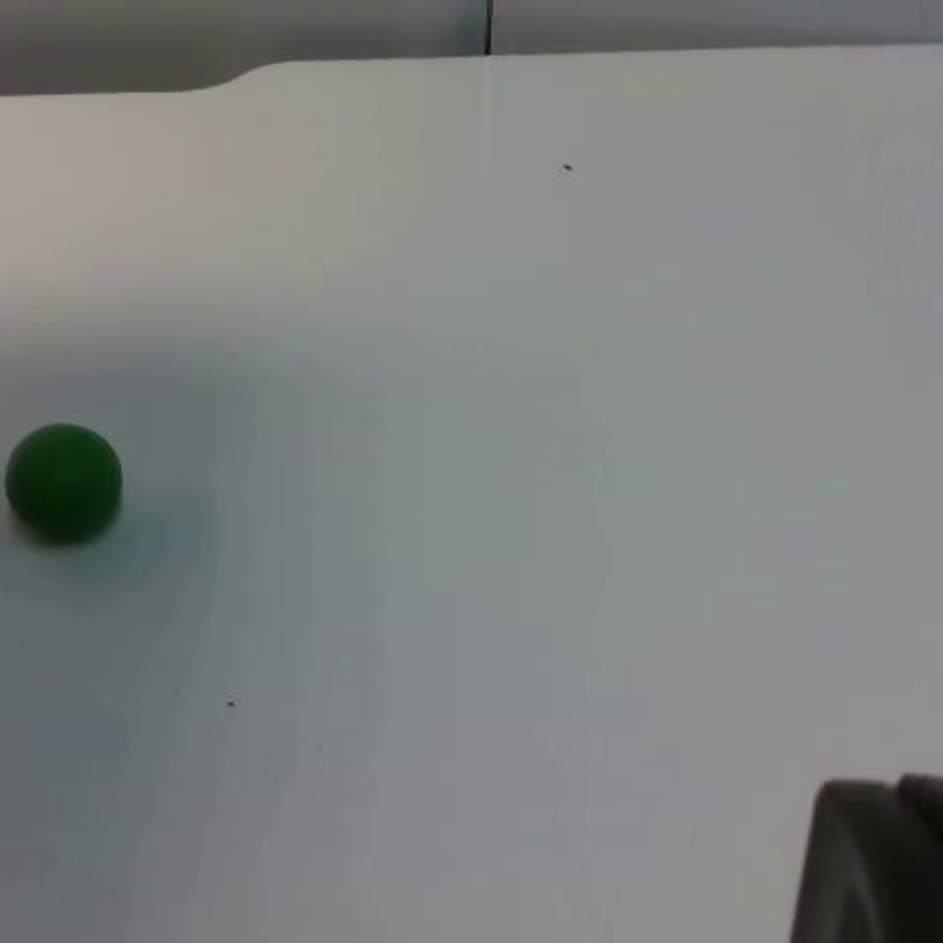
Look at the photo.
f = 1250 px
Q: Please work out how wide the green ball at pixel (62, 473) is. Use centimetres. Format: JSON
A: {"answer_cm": 4.2}
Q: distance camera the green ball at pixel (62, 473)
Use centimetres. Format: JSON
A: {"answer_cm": 46.1}
